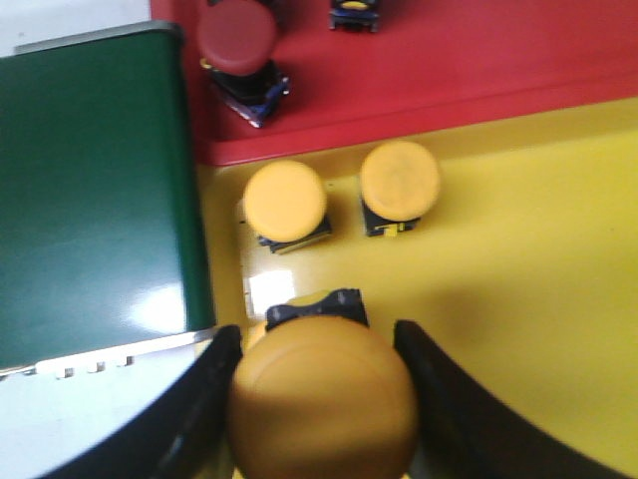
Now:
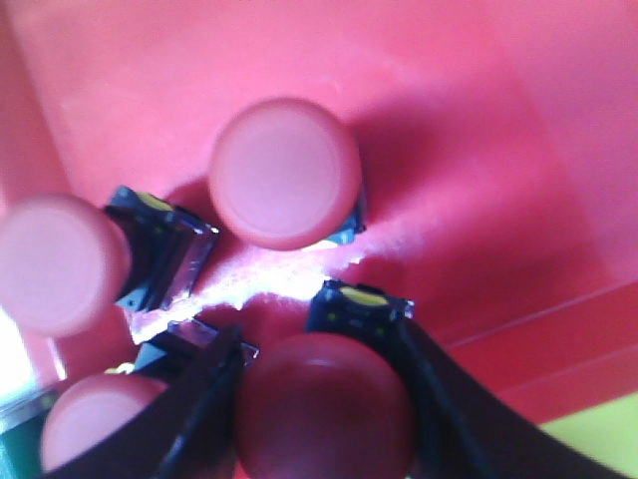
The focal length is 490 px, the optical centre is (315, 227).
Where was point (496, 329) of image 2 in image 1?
[431, 106]
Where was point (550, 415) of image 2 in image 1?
[453, 124]
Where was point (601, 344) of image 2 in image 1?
[487, 98]
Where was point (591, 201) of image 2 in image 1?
[497, 49]
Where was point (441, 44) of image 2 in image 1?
out of view
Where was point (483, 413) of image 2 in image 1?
on the gripper
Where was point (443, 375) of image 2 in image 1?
on the gripper
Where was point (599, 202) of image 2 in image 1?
[501, 50]
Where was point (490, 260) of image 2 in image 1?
[436, 69]
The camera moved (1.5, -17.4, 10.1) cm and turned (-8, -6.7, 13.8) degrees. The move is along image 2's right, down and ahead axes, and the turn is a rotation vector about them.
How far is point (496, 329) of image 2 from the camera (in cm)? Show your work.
Same point in image 1: (431, 106)
Lens distortion: small
With the camera's turn undone = (431, 106) rotated by (8, 6.7, -13.8) degrees = (457, -9)
Disparity in y = -9 - 329 = -338 px
Pixels from centre = -9 - 227 = -236 px
Depth = (focal length * move down - pixels from centre * move ahead) / disparity = (490 * (-17.4) - (-236) * 10.1) / (-338) = (-8526 - (-2383.6)) / (-338) = -6142.4 / (-338) = 18.2 cm
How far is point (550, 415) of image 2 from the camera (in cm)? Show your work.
Same point in image 1: (453, 124)
Lens distortion: small
With the camera's turn undone = (453, 124) rotated by (8, 6.7, -13.8) degrees = (485, 4)
Disparity in y = 4 - 415 = -411 px
Pixels from centre = 4 - 227 = -223 px
Depth = (focal length * move down - pixels from centre * move ahead) / disparity = (490 * (-17.4) - (-223) * 10.1) / (-411) = (-8526 - (-2252.3)) / (-411) = -6273.7 / (-411) = 15.3 cm
